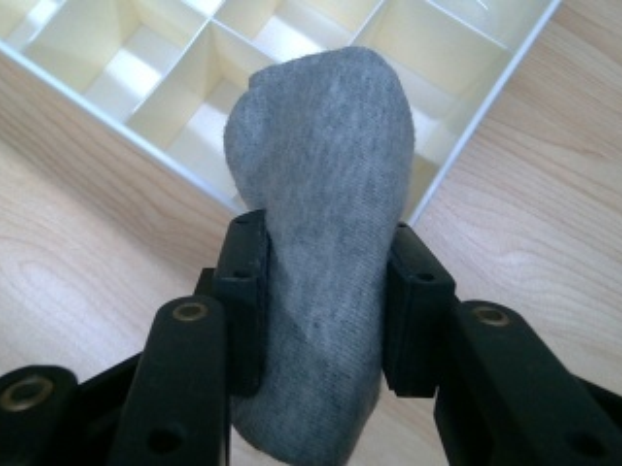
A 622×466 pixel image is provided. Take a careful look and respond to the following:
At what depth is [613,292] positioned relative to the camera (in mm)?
229

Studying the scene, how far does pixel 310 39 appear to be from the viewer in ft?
0.773

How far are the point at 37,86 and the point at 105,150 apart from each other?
5.5 cm

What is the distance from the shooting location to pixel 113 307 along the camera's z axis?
0.675 feet

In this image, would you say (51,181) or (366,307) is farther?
(51,181)

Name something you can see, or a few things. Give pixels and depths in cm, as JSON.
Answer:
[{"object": "white divided box", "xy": [494, 92], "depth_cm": 15.3}, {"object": "rolled grey sock", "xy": [321, 195], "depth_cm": 8.2}]

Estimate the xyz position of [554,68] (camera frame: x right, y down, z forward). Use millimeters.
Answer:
(137, -93, 247)

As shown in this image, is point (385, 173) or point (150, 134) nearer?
point (385, 173)

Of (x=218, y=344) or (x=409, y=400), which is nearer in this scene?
(x=218, y=344)

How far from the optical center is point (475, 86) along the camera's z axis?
203 millimetres

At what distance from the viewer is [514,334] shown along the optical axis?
0.067m

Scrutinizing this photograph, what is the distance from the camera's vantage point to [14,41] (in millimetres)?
222

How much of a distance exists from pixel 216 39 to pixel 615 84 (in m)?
0.221

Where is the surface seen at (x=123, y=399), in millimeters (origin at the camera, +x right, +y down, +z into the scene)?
(-30, 27, 66)

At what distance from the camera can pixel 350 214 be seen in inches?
3.21

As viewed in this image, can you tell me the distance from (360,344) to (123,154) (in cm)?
18.7

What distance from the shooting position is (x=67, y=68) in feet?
0.658
